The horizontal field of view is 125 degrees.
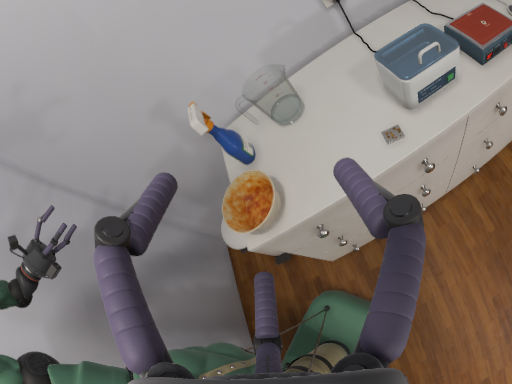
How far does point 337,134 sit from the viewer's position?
0.530 m

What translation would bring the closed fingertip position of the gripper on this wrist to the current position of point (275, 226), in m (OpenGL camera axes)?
(0.045, -0.067, -0.426)

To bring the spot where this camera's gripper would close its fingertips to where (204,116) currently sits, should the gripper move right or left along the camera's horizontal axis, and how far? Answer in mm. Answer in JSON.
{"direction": "left", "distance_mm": 137}

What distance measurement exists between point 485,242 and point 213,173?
1316mm

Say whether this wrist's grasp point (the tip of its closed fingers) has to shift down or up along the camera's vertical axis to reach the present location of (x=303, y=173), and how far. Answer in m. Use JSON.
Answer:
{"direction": "up", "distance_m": 0.060}

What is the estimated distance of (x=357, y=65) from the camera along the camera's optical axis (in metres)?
0.551

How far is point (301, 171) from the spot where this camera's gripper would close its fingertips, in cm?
45.0

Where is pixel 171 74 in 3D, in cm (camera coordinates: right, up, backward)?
(-25.4, 35.3, -61.3)

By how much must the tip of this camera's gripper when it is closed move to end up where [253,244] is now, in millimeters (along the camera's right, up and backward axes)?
(-8, -116, -447)

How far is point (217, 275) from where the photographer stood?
1.355 m

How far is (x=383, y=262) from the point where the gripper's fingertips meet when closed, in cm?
7.7

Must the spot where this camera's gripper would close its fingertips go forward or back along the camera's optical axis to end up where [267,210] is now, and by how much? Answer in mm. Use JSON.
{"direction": "forward", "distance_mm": 454}

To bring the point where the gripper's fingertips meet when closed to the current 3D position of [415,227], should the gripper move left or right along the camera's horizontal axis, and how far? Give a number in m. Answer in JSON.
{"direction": "right", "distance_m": 0.049}

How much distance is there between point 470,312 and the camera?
62.1 cm

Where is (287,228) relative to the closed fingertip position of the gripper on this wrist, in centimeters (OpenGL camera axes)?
(7.1, -6.9, -40.5)

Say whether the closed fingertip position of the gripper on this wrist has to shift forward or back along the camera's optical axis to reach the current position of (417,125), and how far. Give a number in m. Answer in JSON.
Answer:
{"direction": "forward", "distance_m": 0.281}

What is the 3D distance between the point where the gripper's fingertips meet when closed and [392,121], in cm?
47.6

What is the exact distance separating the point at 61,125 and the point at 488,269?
5.907 feet

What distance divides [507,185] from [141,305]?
1.374 meters

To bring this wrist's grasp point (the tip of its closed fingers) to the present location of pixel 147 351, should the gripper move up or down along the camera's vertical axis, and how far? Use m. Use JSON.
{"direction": "down", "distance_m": 0.026}
